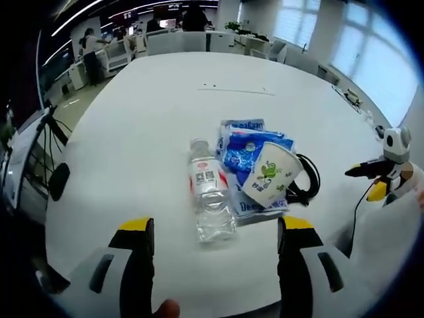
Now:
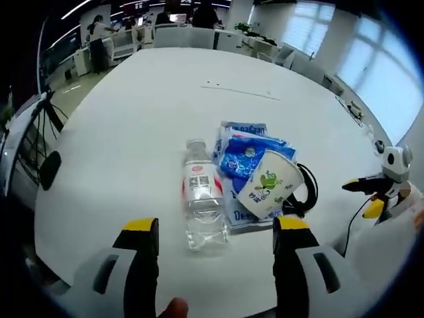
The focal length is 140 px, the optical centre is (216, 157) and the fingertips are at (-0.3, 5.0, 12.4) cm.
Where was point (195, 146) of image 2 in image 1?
[198, 146]
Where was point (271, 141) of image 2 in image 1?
[269, 134]
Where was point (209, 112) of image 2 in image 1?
[207, 114]
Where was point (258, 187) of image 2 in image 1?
[260, 177]
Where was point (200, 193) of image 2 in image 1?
[207, 188]
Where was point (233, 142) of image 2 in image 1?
[233, 138]
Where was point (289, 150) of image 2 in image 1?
[288, 141]
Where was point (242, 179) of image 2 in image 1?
[245, 172]
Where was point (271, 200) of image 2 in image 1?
[273, 188]
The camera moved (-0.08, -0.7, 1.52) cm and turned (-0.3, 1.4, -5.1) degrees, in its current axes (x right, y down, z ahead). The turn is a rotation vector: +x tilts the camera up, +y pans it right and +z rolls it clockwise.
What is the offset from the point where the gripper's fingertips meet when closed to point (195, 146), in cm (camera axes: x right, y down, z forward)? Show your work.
Same point in image 1: (198, 146)
Lens distortion: small
With the camera's turn undone = (198, 146) rotated by (0.3, -1.4, 5.1) degrees = (196, 144)
Parallax in y = 144 - 146 = -2 px, too small to triangulate
Depth ~ 22.0 cm
Right of the camera = (x - centre x) * depth / focal length = (195 - 216) * 22.0 / 140 = -3.3 cm
Down from the camera = (y - centre y) * depth / focal length = (146 - 157) * 22.0 / 140 = -1.7 cm
Offset = (right, down, depth) - fingertips = (-3.3, -1.7, 22.0) - (-0.3, 5.0, 12.4) = (-3.0, -6.7, 9.6) cm
Between the fingers? no
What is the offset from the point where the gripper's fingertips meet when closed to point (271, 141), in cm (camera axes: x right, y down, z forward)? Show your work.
Same point in image 1: (269, 134)
Lens distortion: small
With the camera's turn undone = (269, 134) rotated by (0.3, -1.4, 5.1) degrees = (267, 138)
Parallax in x = 267 - 271 = -4 px, too small to triangulate
Depth ~ 27.2 cm
Right of the camera ~ 11.4 cm
Down from the camera ~ -3.3 cm
Offset = (right, down, depth) - fingertips = (11.4, -3.3, 27.2) - (-0.3, 5.0, 12.4) = (11.7, -8.3, 14.8) cm
Between the fingers? no
